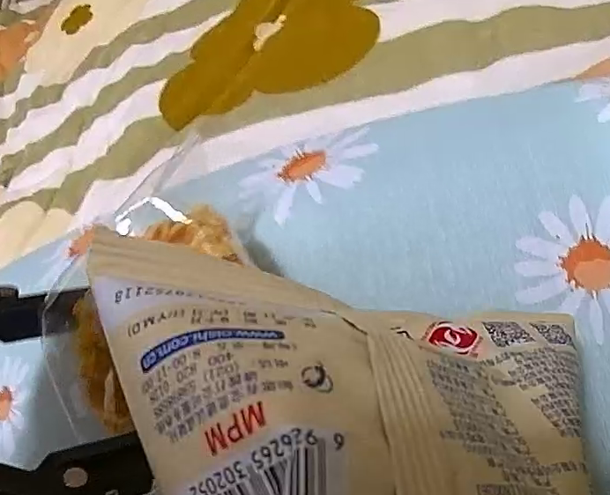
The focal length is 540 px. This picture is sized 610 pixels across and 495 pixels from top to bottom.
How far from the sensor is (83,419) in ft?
0.70

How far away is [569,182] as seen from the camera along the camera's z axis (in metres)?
0.18

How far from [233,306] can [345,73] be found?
456 millimetres

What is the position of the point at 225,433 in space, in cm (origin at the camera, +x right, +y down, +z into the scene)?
(-1.3, 2.9, 8.2)

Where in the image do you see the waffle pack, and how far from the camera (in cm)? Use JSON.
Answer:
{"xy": [172, 283], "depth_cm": 10.3}

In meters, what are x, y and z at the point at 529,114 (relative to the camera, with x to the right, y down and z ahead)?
(0.088, -0.058, 0.204)

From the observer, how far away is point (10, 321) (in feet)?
0.63

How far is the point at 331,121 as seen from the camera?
0.49 metres

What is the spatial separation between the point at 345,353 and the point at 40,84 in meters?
0.92

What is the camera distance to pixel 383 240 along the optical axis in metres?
0.20

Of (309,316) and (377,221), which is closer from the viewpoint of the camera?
(309,316)

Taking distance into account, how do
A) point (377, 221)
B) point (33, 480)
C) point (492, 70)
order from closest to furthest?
point (33, 480) < point (377, 221) < point (492, 70)

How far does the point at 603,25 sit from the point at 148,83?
0.51m

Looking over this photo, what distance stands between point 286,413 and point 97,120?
2.223ft

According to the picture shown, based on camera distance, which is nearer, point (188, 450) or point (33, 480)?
point (188, 450)

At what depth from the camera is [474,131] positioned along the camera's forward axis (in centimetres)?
21.0

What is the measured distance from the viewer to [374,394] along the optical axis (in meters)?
0.09

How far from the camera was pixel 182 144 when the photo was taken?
549 mm
